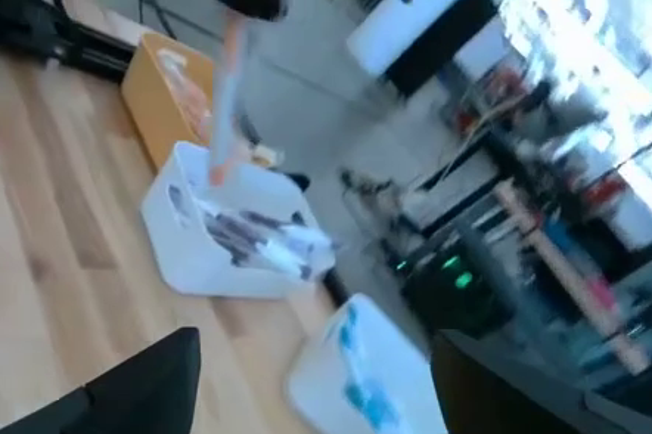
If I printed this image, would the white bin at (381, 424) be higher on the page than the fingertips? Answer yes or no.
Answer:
No.
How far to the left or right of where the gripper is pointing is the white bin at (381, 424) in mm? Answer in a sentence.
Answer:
The arm's lateral step to align the jaws with the white bin at (381, 424) is 100 mm to the right.
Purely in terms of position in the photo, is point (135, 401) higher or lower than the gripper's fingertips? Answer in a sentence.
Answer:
In the photo, point (135, 401) appears lower than the gripper's fingertips.
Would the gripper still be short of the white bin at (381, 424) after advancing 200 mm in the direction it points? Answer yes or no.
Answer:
Yes
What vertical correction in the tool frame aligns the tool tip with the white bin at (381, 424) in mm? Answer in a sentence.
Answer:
In the wrist view, the vertical jog that puts the tool tip in line with the white bin at (381, 424) is 263 mm down.
